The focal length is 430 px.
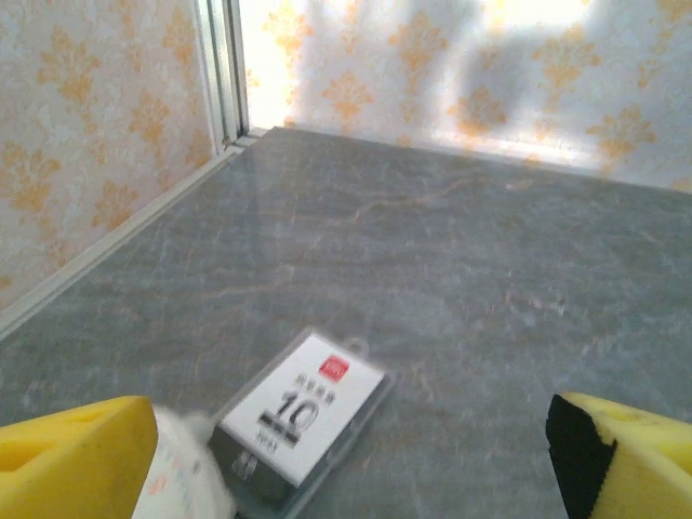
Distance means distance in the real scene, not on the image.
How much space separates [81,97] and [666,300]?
0.454 m

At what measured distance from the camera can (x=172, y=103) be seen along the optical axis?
1.450ft

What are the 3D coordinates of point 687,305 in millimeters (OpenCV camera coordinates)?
(225, 29, 273)

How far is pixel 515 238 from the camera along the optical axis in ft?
1.075

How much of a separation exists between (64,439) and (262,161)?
0.375 m

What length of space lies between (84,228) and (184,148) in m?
0.152

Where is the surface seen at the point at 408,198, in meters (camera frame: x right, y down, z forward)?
(0.059, -0.054, 0.372)

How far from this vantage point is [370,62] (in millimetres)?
454

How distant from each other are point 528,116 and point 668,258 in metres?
0.198

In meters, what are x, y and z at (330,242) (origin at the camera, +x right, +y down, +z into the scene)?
(-0.008, -0.013, 0.315)

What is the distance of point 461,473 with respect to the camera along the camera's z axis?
0.597ft

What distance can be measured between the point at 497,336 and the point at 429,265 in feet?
0.236

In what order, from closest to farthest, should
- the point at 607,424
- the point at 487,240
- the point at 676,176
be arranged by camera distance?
the point at 607,424, the point at 487,240, the point at 676,176

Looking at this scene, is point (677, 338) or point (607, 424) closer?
point (607, 424)

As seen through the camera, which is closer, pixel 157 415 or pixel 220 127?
pixel 157 415

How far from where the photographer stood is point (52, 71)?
1.016 ft

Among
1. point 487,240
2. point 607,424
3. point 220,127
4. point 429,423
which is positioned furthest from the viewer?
point 220,127

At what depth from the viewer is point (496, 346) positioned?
0.239 metres

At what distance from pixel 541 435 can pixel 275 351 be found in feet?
0.451

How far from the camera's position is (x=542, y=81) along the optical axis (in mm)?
415

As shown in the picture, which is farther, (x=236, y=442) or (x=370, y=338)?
(x=370, y=338)

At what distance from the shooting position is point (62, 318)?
0.804ft

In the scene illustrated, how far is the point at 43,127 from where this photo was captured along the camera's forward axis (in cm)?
31.2
